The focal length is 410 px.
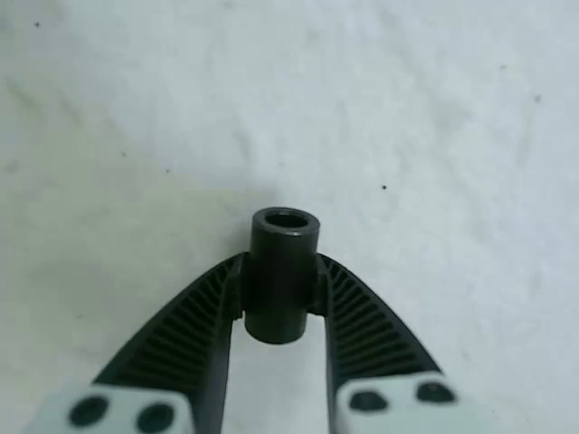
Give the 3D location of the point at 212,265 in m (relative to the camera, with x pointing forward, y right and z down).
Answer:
(0.132, -0.028, 0.016)

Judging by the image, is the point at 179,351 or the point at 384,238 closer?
the point at 179,351

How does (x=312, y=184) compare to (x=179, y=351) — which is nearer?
(x=179, y=351)

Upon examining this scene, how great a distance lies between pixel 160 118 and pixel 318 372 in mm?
98

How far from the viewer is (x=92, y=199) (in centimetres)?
12.7

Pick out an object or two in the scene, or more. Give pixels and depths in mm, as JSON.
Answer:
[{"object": "black sleeve", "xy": [282, 262], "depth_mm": 113}]

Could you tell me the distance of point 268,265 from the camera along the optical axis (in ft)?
0.374

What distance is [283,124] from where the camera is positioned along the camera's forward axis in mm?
123

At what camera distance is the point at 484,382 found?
0.462ft

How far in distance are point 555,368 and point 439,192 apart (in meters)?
0.075

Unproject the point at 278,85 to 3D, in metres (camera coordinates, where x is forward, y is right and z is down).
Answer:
(0.121, -0.006, -0.039)

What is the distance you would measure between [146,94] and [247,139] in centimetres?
3.2

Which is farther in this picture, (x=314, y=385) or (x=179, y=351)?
(x=314, y=385)

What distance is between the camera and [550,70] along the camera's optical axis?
122 millimetres

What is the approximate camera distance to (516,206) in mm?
129

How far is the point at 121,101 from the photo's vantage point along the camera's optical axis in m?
0.121

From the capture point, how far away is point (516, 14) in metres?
0.119

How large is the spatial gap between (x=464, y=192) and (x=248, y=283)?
7.3cm
